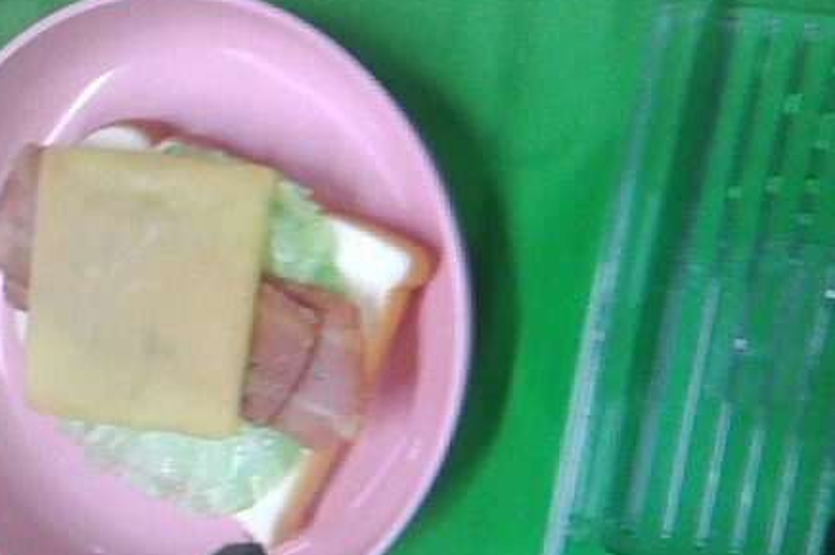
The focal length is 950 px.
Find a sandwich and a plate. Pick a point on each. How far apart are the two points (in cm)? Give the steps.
Sandwich: pixel (211, 316), depth ≈ 29.9 cm
Plate: pixel (215, 64), depth ≈ 31.9 cm
Gap in the image plane ≈ 8.5 cm
Depth gap = 31.9 - 29.9 = 2.0 cm
Total distance = √(gap in the image plane² + depth gap²) = √(8.5² + 2.0²) = 8.7 cm
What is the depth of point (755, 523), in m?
0.29
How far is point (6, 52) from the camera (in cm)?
31.5
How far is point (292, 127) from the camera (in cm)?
31.6
